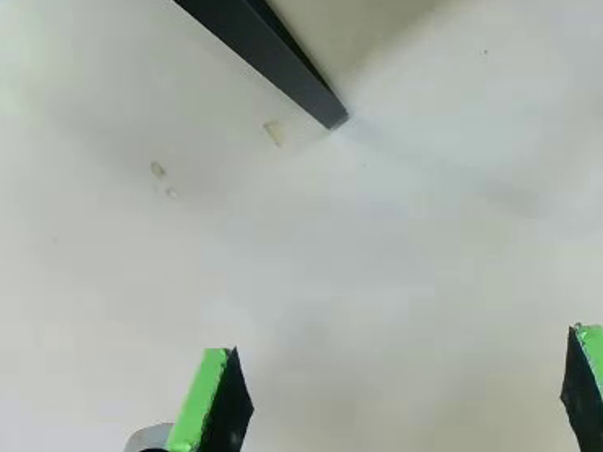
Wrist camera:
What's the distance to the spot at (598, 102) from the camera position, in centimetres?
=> 22.1 cm or so.
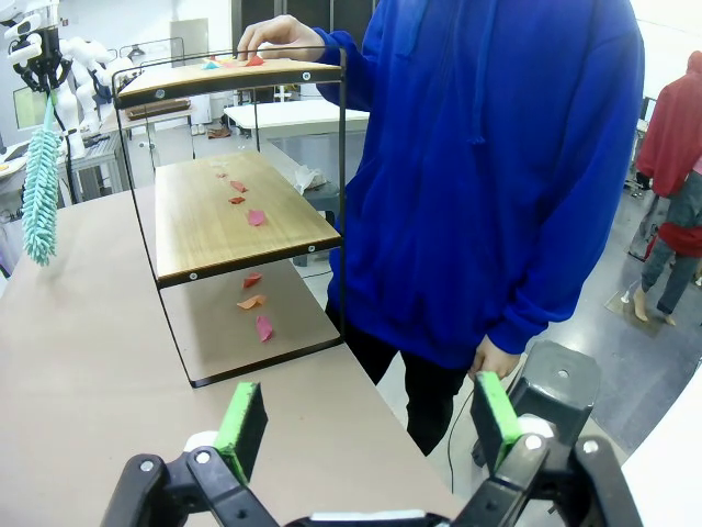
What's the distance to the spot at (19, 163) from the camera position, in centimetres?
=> 173.6 cm or so.
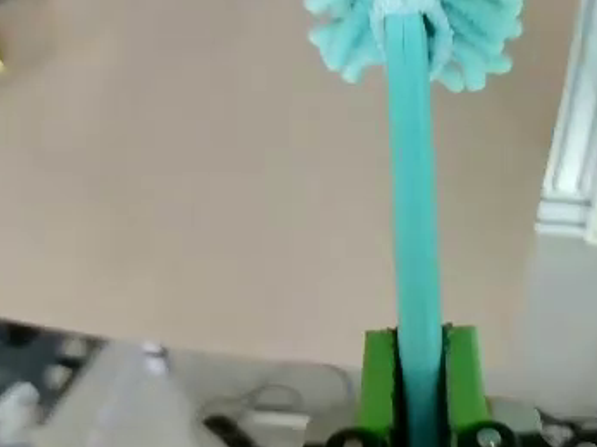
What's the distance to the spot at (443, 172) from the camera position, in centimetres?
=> 48.6 cm or so.
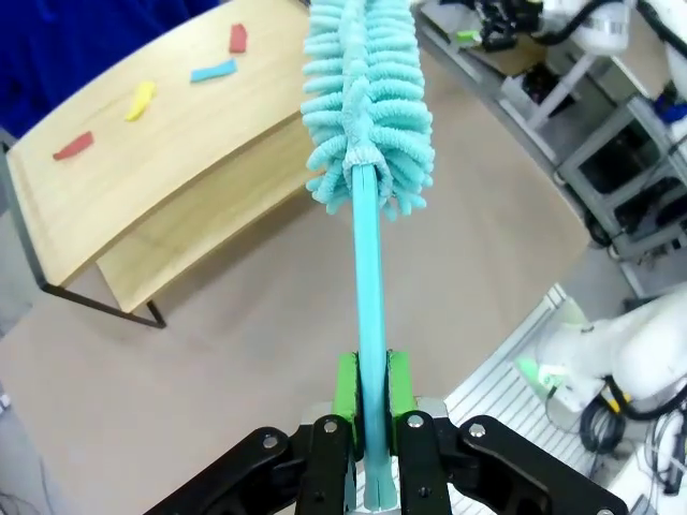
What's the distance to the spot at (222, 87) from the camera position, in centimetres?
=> 35.9 cm or so.
